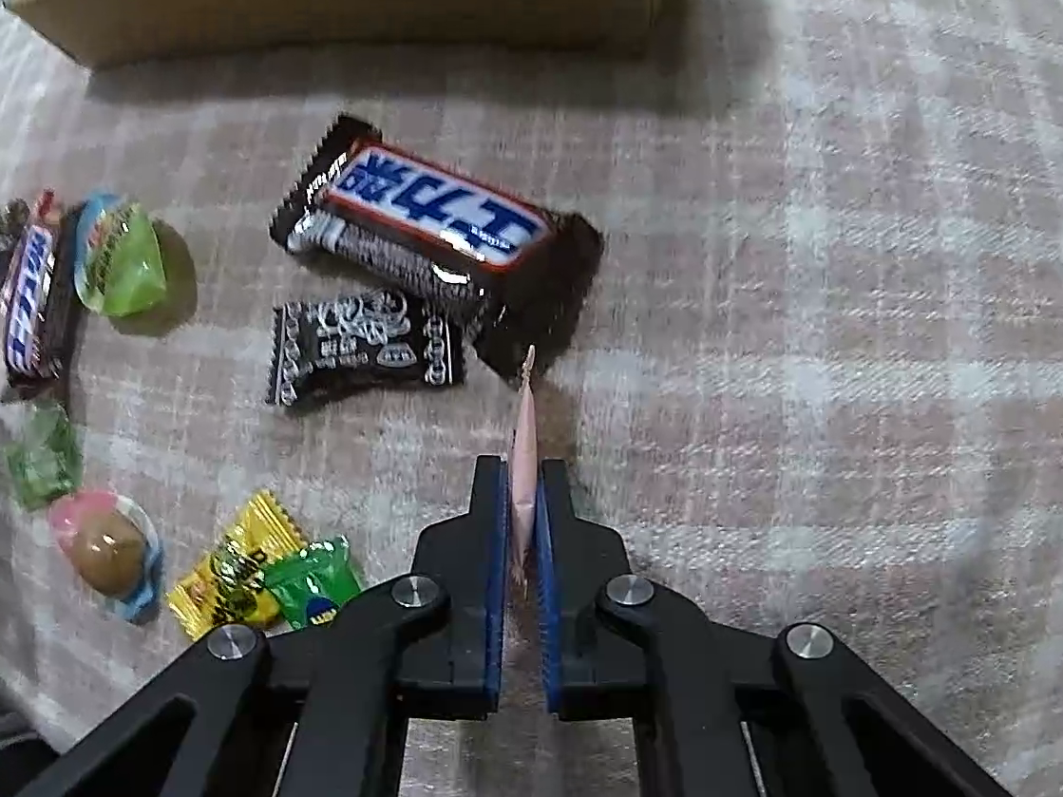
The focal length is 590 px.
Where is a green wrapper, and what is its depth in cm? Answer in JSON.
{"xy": [44, 453], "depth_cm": 15.6}
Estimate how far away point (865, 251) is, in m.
0.127
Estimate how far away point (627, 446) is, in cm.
12.8
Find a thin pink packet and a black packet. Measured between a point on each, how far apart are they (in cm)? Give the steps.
Thin pink packet: at (524, 447), depth ≈ 12.4 cm
Black packet: at (366, 345), depth ≈ 13.7 cm
Gap in the image plane ≈ 4.3 cm
Depth gap = 13.7 - 12.4 = 1.3 cm
Straight-line distance = √(gap in the image plane² + depth gap²) = √(4.3² + 1.3²) = 4.5 cm
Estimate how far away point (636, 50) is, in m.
0.149
